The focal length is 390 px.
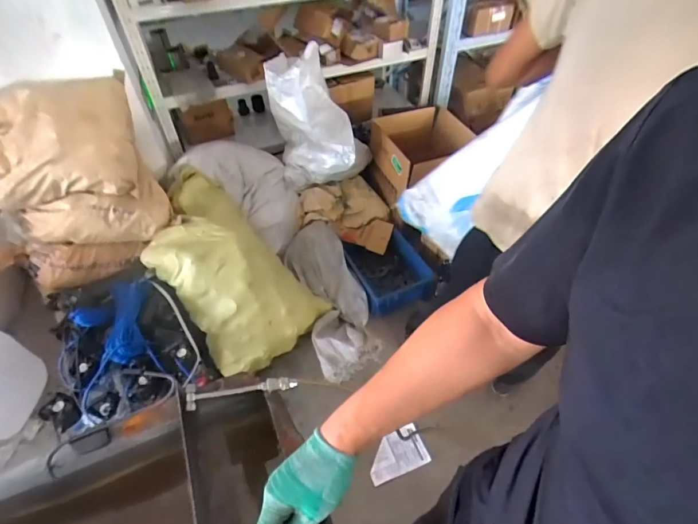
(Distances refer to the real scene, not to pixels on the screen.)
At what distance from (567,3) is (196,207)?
53.91 inches

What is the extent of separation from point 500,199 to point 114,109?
1301 millimetres

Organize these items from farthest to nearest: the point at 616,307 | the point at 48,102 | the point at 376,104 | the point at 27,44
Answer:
the point at 376,104 > the point at 27,44 > the point at 48,102 > the point at 616,307

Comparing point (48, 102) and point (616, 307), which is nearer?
point (616, 307)

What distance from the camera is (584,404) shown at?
21.9cm

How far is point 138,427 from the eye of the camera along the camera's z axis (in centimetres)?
60.1

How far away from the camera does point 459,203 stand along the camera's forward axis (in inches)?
44.34

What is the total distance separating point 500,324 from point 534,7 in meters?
0.590

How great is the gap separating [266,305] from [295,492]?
0.947 meters

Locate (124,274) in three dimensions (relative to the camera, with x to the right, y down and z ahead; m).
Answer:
(-0.839, 0.048, 1.437)

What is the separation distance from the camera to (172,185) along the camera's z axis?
1596 millimetres

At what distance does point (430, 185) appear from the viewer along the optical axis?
119.1 cm

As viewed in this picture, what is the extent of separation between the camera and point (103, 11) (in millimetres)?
1244

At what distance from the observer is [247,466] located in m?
0.770

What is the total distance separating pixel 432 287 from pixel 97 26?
57.80 inches

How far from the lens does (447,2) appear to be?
187.6 centimetres

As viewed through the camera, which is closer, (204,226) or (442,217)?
(442,217)

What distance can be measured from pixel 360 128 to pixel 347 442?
1.878 metres

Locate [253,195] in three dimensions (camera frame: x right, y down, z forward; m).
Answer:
(-0.425, -0.293, 1.705)

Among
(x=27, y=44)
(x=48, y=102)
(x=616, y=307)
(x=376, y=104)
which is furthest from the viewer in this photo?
(x=376, y=104)

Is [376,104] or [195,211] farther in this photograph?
[376,104]

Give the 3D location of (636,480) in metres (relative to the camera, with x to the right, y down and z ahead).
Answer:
(0.141, 0.107, 0.189)

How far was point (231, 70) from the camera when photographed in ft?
5.804
